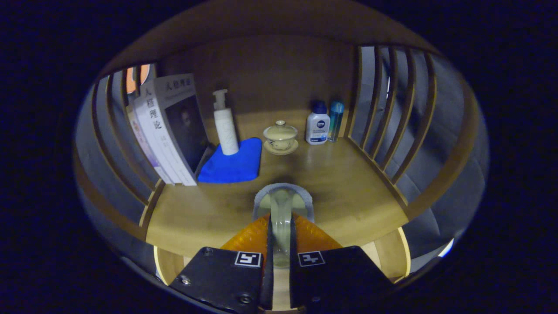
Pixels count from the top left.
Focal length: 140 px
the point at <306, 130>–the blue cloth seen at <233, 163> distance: 21.3 cm
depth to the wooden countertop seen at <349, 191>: 24.4 cm
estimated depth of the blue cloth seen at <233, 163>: 29.0 cm
